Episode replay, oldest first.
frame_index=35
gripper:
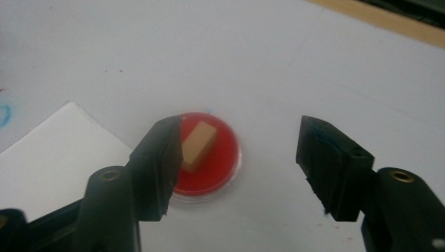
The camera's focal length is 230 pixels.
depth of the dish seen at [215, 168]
Its depth is about 7.2 inches.
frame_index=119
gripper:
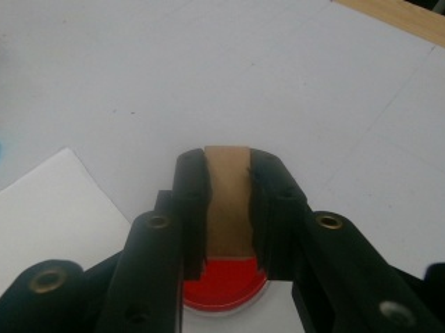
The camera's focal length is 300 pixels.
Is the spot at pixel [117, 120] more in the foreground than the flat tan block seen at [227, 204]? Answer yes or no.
No
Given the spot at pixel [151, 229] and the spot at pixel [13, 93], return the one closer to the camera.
The spot at pixel [151, 229] is closest.
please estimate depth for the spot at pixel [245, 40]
12.3 inches, roughly.
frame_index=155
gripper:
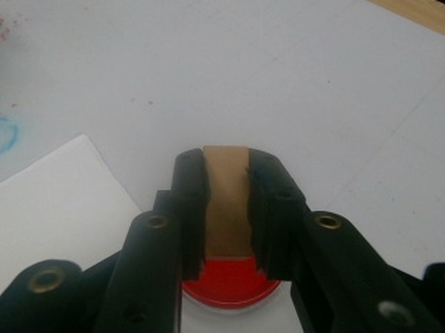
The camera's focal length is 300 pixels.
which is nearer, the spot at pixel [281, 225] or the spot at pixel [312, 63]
The spot at pixel [281, 225] sits closer.
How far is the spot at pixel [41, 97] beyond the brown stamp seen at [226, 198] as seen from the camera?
5.8 inches more distance.
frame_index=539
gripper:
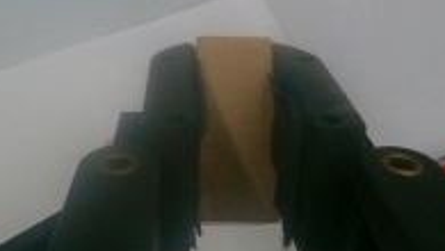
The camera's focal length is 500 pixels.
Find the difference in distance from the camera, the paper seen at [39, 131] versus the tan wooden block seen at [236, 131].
Around 3.1 inches, I think.
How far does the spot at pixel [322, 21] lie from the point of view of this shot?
Maybe 8.1 inches.
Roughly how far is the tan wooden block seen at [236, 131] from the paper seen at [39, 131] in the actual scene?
roughly 4.1 inches
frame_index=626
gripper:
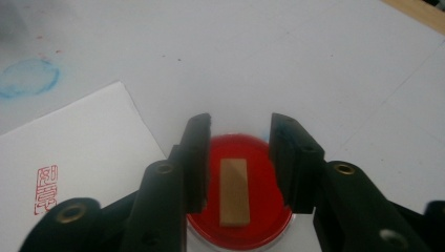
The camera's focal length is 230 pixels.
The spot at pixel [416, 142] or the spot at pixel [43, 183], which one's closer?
Pretty sure it's the spot at pixel [43, 183].
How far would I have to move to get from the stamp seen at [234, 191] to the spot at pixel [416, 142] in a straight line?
I'd say 6.9 inches.
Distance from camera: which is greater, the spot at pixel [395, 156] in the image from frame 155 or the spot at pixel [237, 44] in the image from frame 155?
That would be the spot at pixel [237, 44] in the image from frame 155.
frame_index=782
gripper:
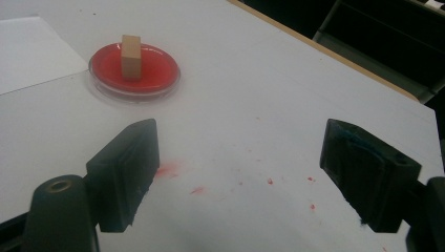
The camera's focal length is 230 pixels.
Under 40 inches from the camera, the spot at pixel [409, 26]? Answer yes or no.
No
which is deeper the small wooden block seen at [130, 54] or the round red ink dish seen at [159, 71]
The round red ink dish is deeper.
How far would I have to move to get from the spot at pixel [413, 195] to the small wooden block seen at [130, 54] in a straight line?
My estimate is 7.4 inches.
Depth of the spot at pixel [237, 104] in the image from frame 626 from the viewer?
Maybe 7.8 inches.
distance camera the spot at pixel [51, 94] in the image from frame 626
Approximately 7.5 inches.
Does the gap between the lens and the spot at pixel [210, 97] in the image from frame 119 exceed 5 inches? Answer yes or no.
Yes
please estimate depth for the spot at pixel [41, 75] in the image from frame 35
About 9.4 inches from the camera.
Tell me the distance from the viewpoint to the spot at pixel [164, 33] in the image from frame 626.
Estimated at 9.4 inches.
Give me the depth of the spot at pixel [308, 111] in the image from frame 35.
Looks like 9.4 inches.
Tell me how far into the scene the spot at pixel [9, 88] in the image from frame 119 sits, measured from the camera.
10.3 inches or so.
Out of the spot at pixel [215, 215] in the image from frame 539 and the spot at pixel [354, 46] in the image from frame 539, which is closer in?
The spot at pixel [215, 215] in the image from frame 539.
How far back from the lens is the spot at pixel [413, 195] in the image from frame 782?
I'd say 2.5 inches.
